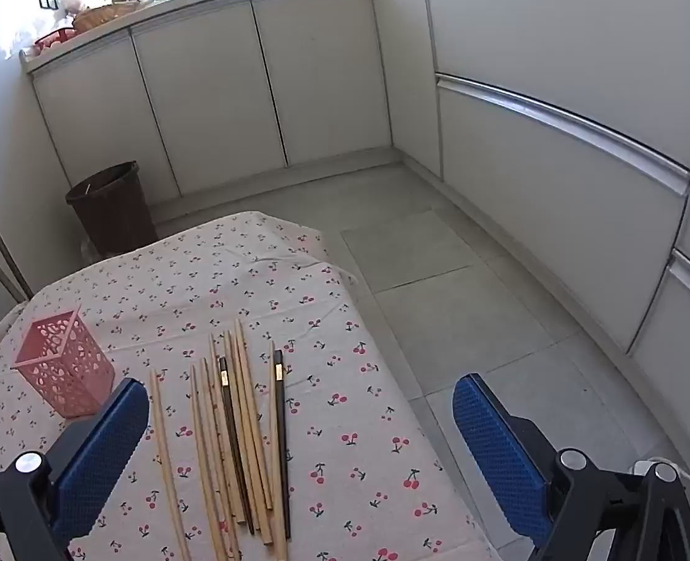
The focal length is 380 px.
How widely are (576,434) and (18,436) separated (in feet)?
2.69

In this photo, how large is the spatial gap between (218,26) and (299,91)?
14.27 inches

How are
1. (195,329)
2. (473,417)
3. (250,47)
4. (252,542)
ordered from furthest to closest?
(250,47), (195,329), (252,542), (473,417)

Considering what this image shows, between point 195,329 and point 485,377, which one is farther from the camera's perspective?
point 485,377

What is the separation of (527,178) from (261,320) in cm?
59.6

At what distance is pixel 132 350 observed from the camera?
0.42 m

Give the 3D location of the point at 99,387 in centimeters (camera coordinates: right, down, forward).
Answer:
(-27.2, 12.3, 35.1)

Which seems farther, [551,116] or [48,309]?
[551,116]

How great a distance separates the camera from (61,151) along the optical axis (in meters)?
1.02

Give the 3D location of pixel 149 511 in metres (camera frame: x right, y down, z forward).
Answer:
(-0.165, 0.206, 0.257)

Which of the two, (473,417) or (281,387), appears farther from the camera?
(281,387)

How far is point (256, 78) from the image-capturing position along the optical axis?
3.657 ft

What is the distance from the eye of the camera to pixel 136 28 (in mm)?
886

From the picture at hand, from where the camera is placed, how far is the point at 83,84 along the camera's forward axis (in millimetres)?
924

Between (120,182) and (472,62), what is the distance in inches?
38.79

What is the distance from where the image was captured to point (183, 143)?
116.7 cm

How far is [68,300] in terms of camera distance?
0.53 m

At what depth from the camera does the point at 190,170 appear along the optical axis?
1235 mm

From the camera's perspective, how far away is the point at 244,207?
130.8 cm

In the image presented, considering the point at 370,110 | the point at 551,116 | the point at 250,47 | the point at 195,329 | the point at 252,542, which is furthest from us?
the point at 370,110

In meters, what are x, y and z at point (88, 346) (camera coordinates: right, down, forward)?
(-0.283, 0.075, 0.350)

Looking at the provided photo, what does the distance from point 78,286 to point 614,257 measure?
3.031ft

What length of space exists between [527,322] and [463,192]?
42.2cm
